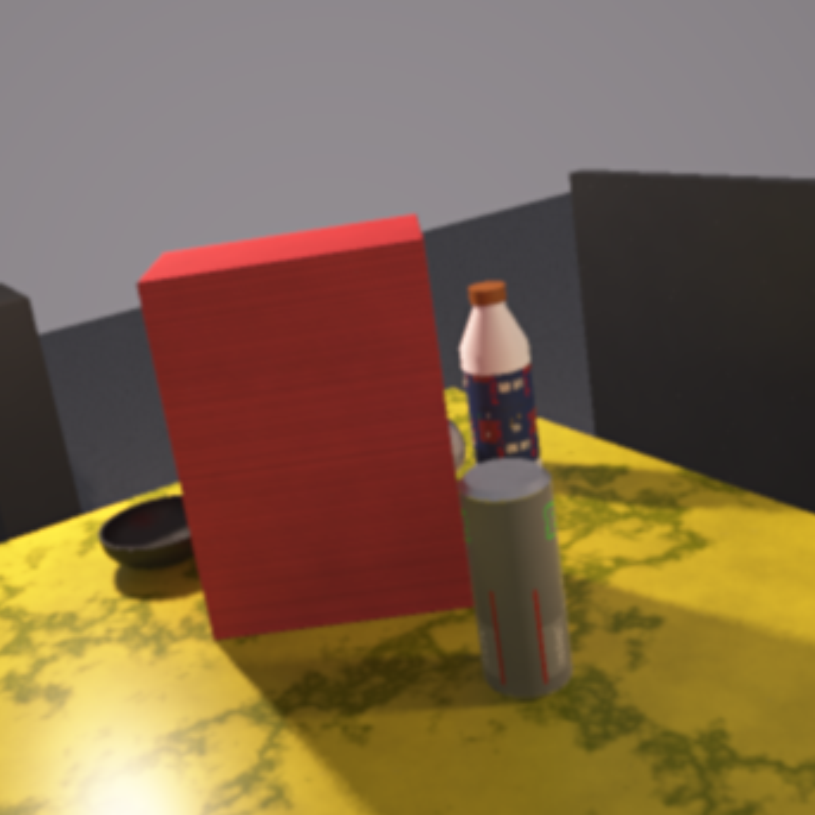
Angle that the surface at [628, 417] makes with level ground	90°
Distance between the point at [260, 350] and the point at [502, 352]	10.6 inches
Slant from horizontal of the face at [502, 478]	1°
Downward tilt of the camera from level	20°
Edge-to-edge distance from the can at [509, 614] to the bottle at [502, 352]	9.9 inches
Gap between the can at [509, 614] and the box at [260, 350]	2.5 inches
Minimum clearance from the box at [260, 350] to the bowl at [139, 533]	1.0 inches
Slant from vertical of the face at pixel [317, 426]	0°
